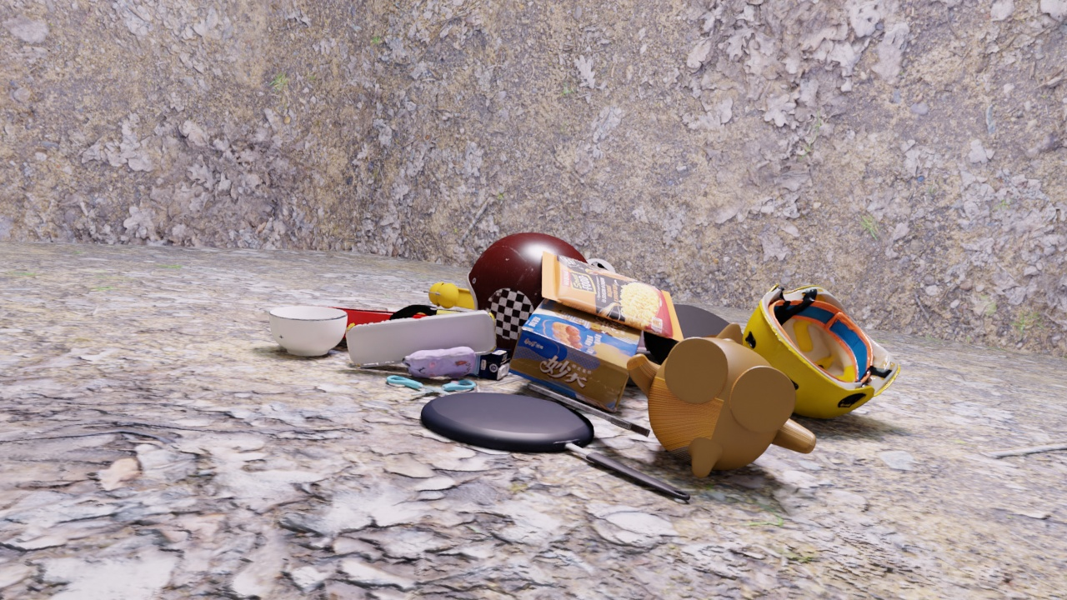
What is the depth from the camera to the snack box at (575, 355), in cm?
108.8
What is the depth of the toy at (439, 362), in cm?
106.7
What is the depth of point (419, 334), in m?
1.07
